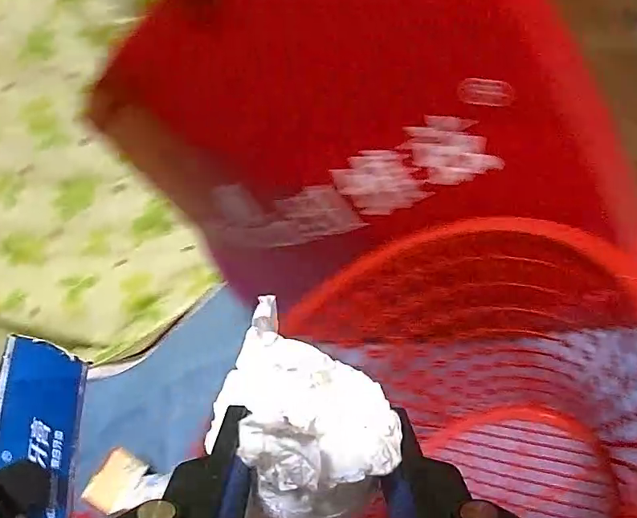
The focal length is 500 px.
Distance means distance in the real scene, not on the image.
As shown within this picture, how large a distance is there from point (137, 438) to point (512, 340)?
56.3cm

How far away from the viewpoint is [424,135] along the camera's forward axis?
23.3 centimetres

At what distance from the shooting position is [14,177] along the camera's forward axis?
3.455ft

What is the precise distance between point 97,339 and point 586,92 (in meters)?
1.063

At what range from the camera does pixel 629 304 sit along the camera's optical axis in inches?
6.38

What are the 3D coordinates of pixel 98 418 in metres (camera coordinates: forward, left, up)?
(0.796, 0.398, -0.285)

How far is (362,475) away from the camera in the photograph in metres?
0.098

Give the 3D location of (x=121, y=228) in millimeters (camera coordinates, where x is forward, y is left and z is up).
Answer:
(1088, 458, 75)

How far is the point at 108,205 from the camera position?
109.1 cm

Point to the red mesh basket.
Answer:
[525, 365]

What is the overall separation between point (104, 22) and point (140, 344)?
0.642 meters

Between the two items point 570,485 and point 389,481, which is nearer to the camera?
point 389,481

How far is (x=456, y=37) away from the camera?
0.638ft

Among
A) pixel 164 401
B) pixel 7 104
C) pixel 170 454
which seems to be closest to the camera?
pixel 170 454

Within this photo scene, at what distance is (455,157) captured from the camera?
23.7 cm

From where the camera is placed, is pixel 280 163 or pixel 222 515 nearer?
pixel 222 515

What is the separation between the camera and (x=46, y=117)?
1025 mm

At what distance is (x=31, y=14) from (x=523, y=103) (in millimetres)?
1194

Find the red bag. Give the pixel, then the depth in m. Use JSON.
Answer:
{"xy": [365, 60], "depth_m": 0.213}
